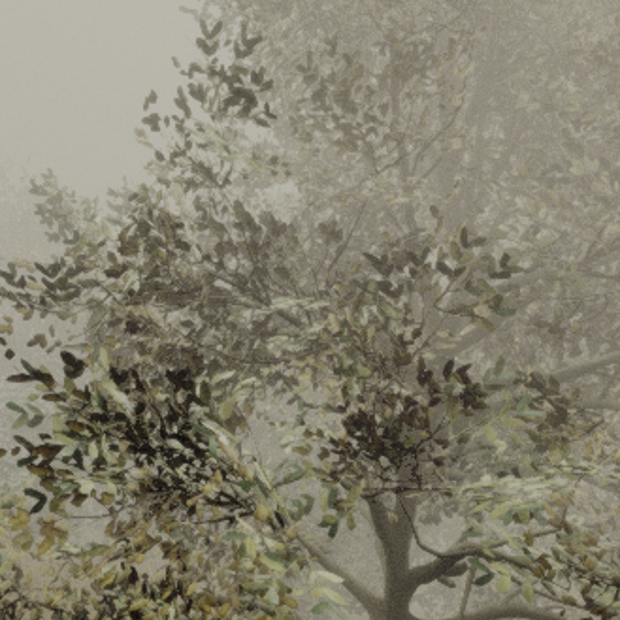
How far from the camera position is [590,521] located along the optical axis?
1586 centimetres

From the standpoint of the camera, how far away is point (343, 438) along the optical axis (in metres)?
5.01

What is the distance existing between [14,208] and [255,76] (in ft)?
87.6

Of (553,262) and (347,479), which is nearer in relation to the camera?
(347,479)

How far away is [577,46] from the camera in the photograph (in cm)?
790

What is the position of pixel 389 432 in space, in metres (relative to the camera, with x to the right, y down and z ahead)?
(0.55, 0.90, 4.38)

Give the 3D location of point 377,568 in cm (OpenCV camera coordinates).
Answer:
(233, 923, 2126)

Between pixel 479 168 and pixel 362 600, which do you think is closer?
pixel 362 600

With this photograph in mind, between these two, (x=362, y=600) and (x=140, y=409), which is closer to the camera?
(x=140, y=409)

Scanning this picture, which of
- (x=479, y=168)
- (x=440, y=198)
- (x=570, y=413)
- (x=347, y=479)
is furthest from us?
(x=440, y=198)

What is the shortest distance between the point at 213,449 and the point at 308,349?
11.9 ft

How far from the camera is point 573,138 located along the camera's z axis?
8.02 m

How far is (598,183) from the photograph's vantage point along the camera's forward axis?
7.60 metres

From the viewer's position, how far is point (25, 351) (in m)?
24.4

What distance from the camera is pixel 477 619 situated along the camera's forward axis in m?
6.95

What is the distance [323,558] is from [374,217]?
16.9ft

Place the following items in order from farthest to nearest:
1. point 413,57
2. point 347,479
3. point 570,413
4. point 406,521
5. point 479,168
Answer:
point 479,168, point 406,521, point 413,57, point 347,479, point 570,413

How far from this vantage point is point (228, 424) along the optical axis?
229 inches

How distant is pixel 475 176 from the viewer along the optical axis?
29.3 feet

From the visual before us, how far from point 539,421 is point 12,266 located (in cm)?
450

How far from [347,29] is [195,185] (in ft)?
11.1

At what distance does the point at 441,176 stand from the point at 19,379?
721 centimetres

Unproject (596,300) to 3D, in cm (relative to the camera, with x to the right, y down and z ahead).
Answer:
(357, -9, 801)
